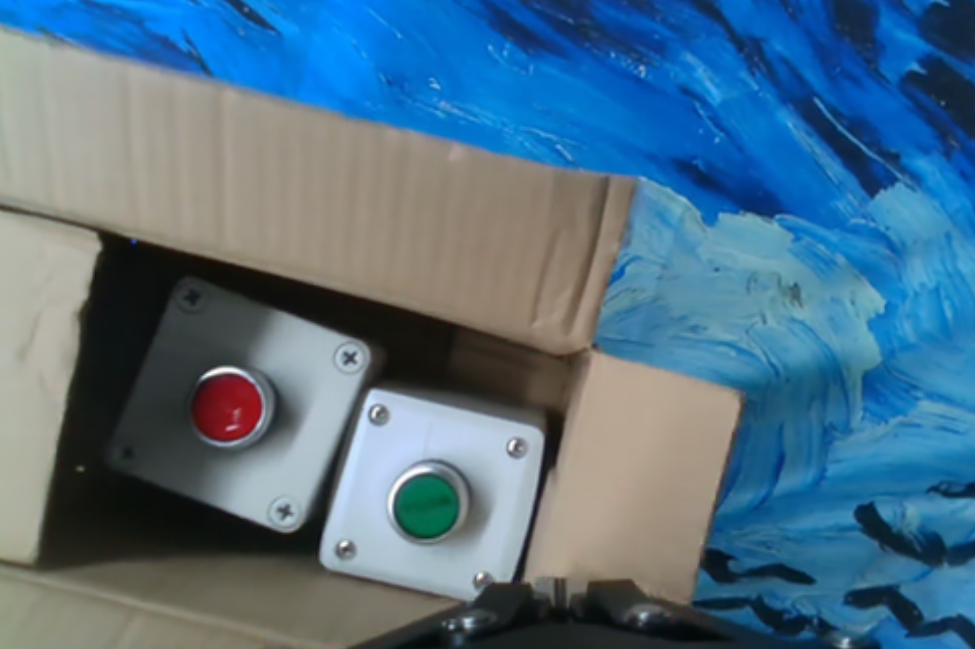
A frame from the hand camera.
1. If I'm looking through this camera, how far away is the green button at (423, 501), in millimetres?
328
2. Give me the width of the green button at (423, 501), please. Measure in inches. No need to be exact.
1
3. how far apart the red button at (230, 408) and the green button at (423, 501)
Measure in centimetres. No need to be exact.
7
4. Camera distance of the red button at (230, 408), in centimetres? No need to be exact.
31
